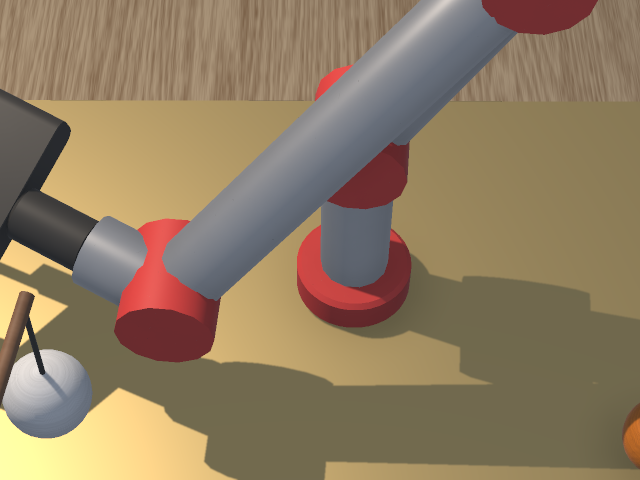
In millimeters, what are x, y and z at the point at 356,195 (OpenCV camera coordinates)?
(27, -33, 1049)

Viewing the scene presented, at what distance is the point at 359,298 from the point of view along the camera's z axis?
1.163 m

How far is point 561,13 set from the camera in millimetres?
882

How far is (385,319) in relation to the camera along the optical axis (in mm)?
1187

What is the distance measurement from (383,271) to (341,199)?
0.137m

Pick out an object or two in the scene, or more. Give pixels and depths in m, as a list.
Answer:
- ball (47, 394): 0.865 m

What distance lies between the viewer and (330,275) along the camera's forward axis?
1170 millimetres

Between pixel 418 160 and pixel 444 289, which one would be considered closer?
pixel 444 289

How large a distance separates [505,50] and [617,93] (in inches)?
7.65

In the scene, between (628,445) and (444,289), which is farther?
(444,289)

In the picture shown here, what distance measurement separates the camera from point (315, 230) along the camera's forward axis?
47.40 inches

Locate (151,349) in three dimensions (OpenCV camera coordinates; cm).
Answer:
(-12.6, 8.2, 104.7)

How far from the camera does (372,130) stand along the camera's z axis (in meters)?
0.938

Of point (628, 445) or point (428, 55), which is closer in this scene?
point (428, 55)

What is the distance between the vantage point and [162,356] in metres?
1.054

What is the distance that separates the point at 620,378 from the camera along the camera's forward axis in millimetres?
1160

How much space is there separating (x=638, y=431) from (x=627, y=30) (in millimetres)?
1345

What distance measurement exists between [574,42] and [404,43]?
4.689 ft
